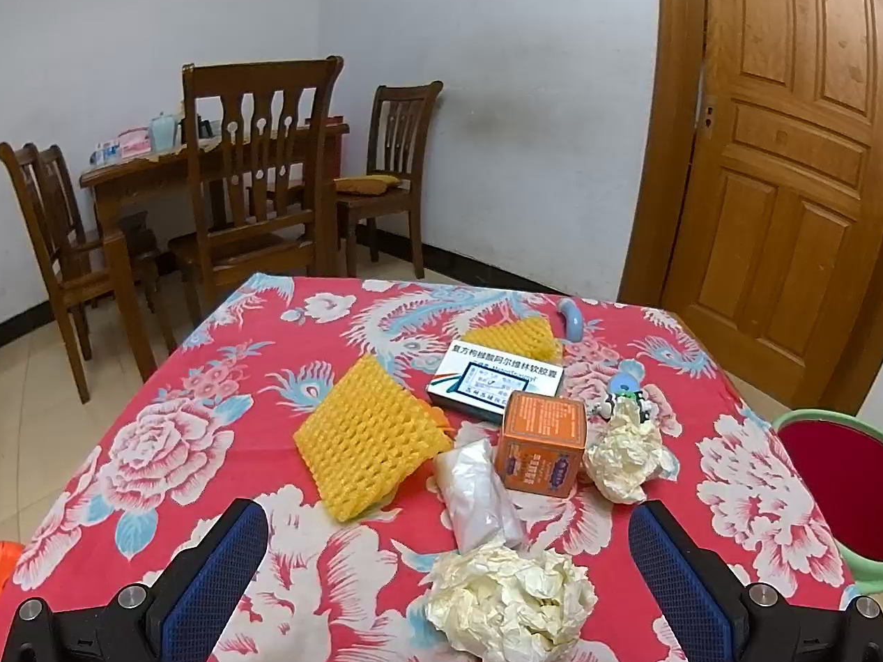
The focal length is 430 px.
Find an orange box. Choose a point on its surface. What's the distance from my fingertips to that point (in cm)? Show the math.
Where the fingertips would meet: at (450, 491), depth: about 13.1 cm
Orange box: at (540, 450), depth: about 23.6 cm
Forward = object depth - fingertip depth = 23.6 - 13.1 = 10.5 cm
Right of the fingertips: about 5.0 cm
Down from the fingertips: about 0.5 cm
Total distance = sqrt(forward^2 + right^2 + down^2) = sqrt(10.5^2 + 5.0^2 + 0.5^2) = 11.6 cm
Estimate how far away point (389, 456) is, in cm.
22.9
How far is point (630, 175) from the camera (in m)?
1.249
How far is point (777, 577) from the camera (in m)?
0.193
